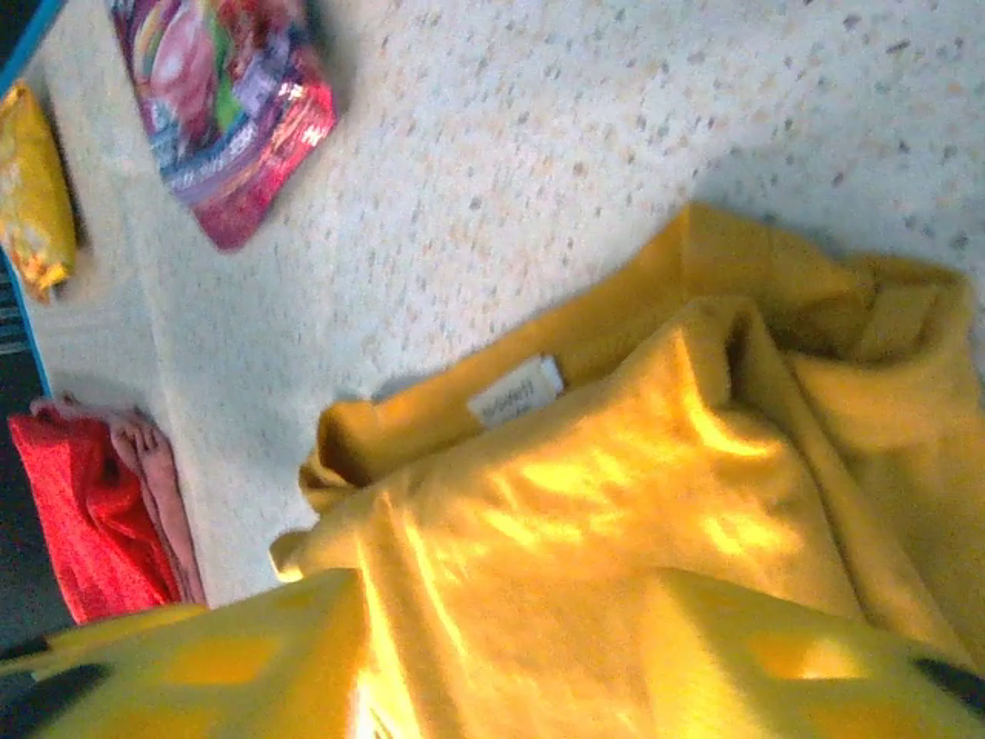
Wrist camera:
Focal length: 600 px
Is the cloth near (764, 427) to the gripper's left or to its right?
Right!

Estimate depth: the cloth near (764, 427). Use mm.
The camera is 124 mm from the cloth near (764, 427).

